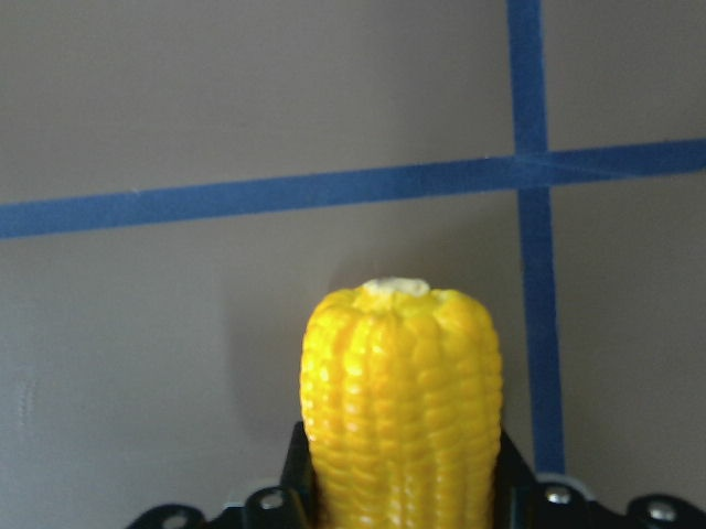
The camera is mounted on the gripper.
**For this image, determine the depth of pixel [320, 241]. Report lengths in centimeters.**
I'd estimate 15.1 centimeters.

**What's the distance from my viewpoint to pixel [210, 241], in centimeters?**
The camera is 15.0 centimeters from pixel [210, 241].

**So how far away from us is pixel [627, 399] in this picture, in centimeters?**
Roughly 16.1 centimeters from the viewpoint.

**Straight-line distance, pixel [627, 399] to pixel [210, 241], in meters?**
It comes to 0.138 meters.

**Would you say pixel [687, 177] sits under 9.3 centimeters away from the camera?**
No.

